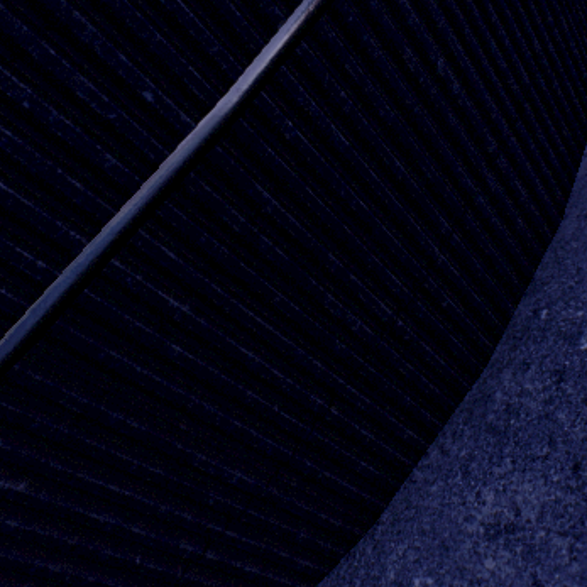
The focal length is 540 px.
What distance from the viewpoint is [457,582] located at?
147 inches

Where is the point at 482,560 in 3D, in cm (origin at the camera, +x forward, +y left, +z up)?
(368, -124, -170)

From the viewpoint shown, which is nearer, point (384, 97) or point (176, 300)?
point (176, 300)

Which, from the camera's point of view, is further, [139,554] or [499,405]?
[499,405]

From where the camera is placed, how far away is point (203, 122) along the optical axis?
257 centimetres

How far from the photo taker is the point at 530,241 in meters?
4.31

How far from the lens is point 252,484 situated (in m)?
3.62

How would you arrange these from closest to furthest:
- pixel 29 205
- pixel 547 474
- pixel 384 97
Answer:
pixel 29 205
pixel 384 97
pixel 547 474

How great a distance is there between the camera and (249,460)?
138 inches

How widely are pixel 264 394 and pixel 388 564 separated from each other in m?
1.71

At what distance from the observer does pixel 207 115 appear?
2.58m

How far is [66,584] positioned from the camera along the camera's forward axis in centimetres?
343

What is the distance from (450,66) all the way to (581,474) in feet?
9.12

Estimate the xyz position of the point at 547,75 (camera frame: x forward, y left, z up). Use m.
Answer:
(4.16, -2.14, 1.84)

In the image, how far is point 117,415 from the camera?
2.99 m

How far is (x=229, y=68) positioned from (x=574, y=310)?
10.4ft

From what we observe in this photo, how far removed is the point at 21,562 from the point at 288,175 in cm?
248

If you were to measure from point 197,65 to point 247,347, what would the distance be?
156 centimetres

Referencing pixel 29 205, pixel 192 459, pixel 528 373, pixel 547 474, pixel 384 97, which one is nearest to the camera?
pixel 29 205

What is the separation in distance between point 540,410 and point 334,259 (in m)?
1.95

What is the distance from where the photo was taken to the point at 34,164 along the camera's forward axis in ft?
7.69

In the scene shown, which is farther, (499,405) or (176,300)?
(499,405)

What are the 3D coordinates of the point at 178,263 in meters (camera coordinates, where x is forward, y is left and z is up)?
(2.81, 0.57, 0.17)
